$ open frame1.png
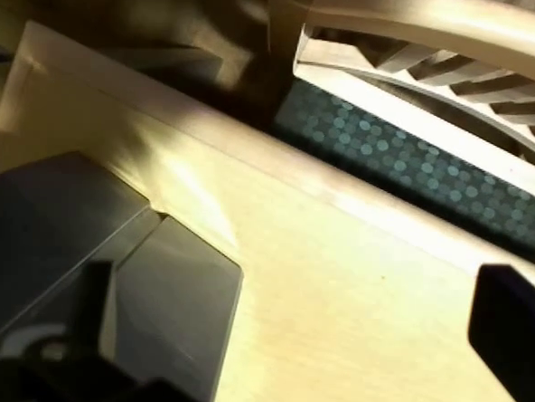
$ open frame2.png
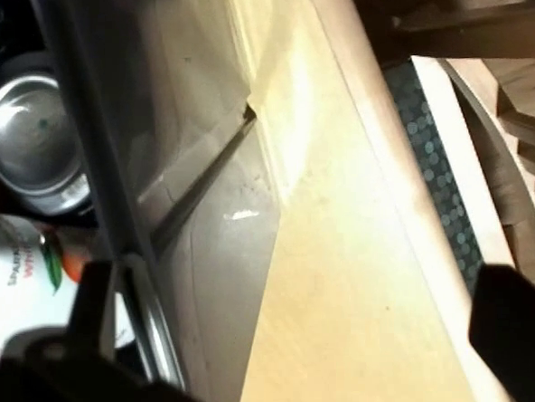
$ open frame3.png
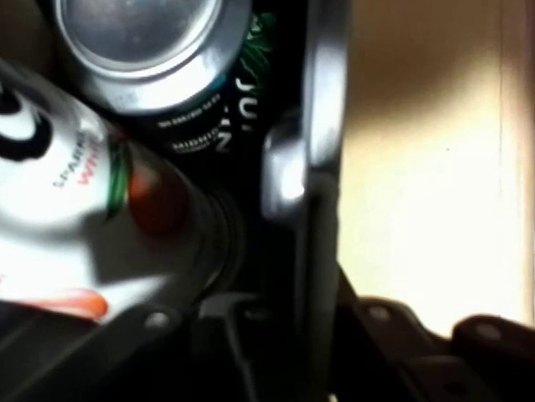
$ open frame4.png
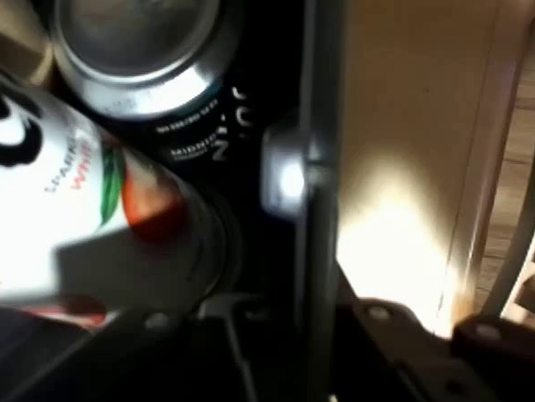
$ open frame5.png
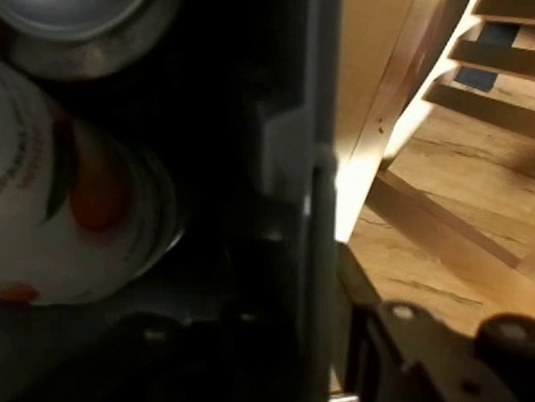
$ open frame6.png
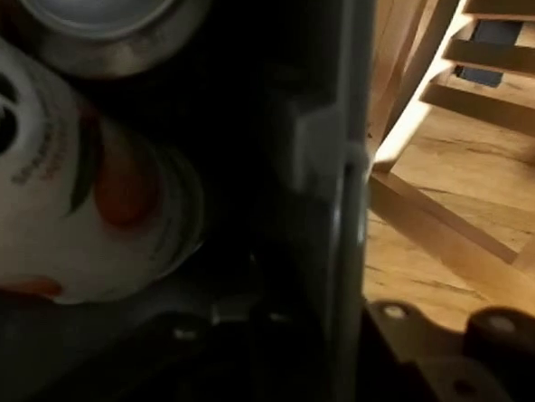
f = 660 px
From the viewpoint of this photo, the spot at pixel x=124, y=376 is ten centimetres away.
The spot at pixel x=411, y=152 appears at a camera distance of one hundred thirty-two centimetres.
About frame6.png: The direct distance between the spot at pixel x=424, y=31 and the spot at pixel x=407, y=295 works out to sixty-nine centimetres.
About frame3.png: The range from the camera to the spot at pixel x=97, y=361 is eleven centimetres.
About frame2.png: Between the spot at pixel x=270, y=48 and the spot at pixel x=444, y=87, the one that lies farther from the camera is the spot at pixel x=444, y=87.
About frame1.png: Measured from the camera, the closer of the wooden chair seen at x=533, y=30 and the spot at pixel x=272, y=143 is the wooden chair seen at x=533, y=30.
